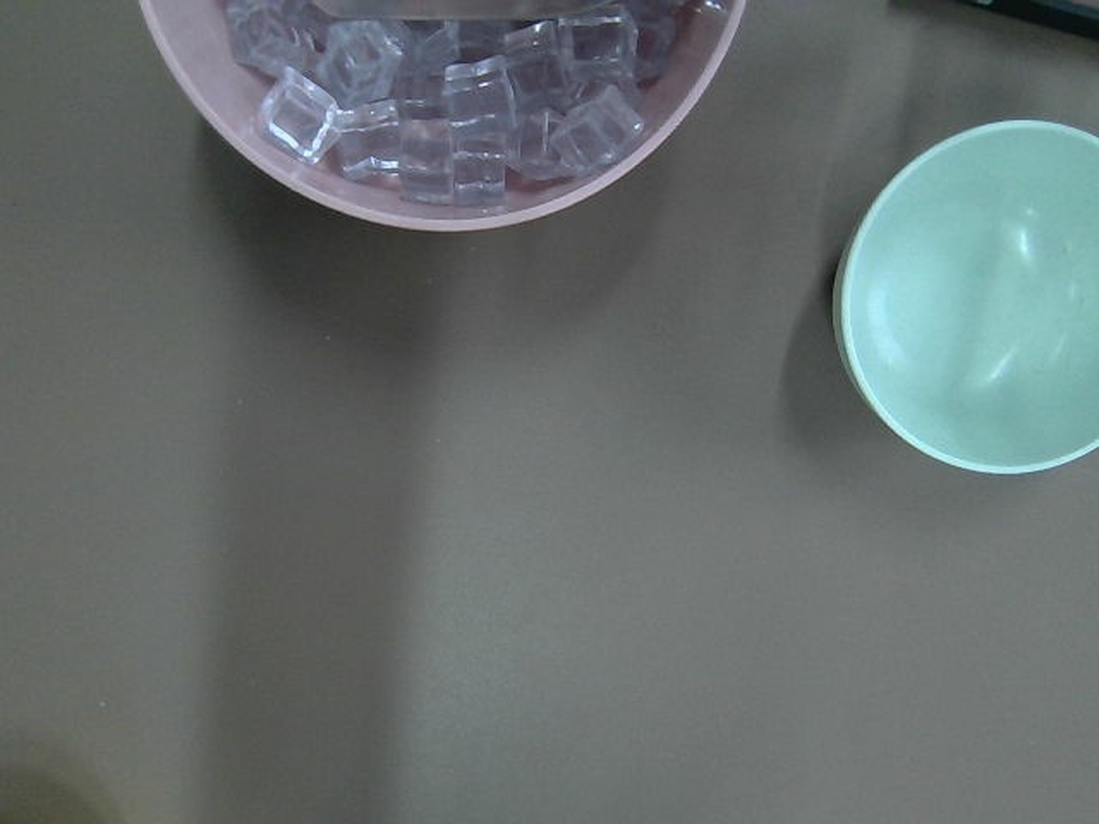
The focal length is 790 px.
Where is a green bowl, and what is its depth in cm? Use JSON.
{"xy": [967, 304], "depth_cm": 35.3}
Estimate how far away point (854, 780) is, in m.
0.381
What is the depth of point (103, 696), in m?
0.370
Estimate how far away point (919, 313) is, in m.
0.354
